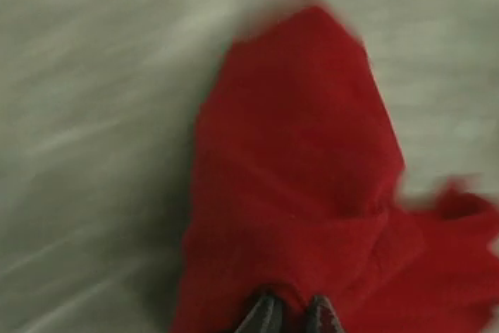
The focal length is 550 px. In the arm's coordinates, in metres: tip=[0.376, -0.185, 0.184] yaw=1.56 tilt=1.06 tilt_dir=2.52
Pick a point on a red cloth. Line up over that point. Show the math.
Red cloth: pixel (299, 164)
Spot straight below the gripper: (58, 255)
Offset right in the picture ~ 0.078 m
Offset up in the picture ~ 0.045 m
Picture right, in the arm's axes = (cos(yaw), sin(yaw)) = (cos(1.56), sin(1.56)) = (0.011, 1.000)
Picture up, in the arm's axes = (-sin(yaw), cos(yaw)) = (-1.000, 0.011)
Move = offset right * picture right + offset up * picture up = 0.078 * (0.011, 1.000) + 0.045 * (-1.000, 0.011) = (-0.044, 0.078) m
Target = tip + move = (0.376, -0.185) + (-0.044, 0.078) = (0.332, -0.107) m
Distance to move = sqrt((-0.044)**2 + 0.078**2) = 0.090 m
Lined up before moving (within 0.02 m)? 0.090 >= 0.02, so no
